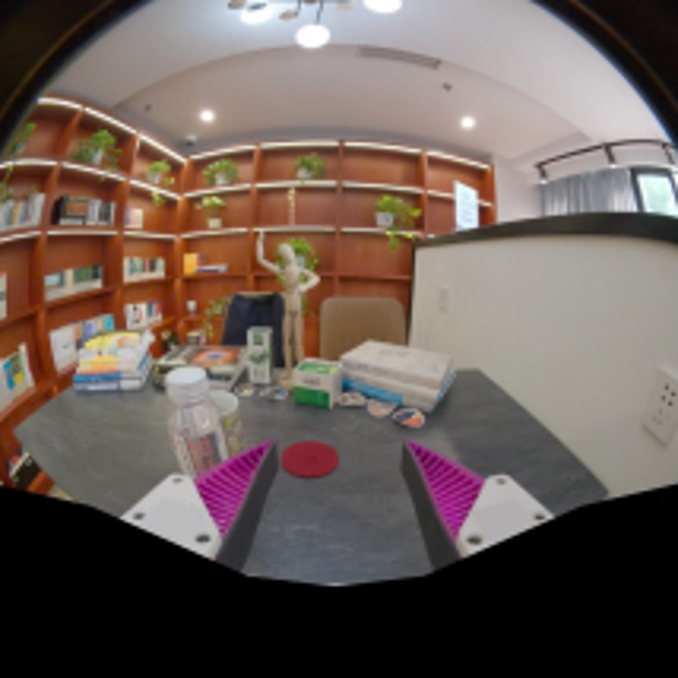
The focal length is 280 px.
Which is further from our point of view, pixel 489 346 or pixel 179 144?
pixel 179 144

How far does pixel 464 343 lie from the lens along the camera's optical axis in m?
0.875

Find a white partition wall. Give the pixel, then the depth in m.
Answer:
(552, 331), 0.430 m

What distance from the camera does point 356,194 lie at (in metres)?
2.426

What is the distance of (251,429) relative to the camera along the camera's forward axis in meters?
0.460

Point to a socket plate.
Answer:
(663, 400)

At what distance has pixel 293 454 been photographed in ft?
1.294

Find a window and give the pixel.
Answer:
(657,194)

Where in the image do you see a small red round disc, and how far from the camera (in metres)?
[312,460], 0.383 metres

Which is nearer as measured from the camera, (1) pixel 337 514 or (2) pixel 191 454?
(2) pixel 191 454

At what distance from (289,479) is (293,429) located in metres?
0.131

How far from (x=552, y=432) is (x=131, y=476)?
0.741 meters

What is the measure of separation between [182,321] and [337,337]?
2175 millimetres

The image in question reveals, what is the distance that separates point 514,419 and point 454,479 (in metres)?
0.498

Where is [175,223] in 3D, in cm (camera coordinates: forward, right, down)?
(239.5, -174.9, -123.2)

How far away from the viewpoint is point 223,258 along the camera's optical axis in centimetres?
257.8

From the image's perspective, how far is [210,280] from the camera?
2653mm

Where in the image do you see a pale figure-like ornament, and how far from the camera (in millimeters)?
(293, 277), 561 millimeters

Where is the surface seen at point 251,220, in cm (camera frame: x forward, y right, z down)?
(230.7, -80.6, -109.7)

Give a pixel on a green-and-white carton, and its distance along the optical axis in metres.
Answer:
(261, 356), 0.624 metres

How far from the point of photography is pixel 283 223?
2497 mm

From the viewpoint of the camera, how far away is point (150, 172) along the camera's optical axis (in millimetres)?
1707

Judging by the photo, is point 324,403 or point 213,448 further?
point 324,403
